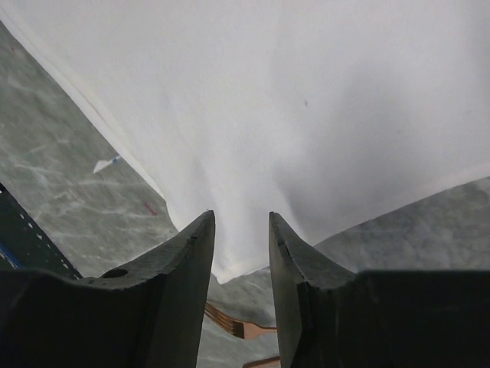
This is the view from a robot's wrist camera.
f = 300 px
The axial distance from the jaws to the napkin at column 291, row 115 is 2.6 inches.
Relative to the gripper, the napkin at column 291, row 115 is on the right.
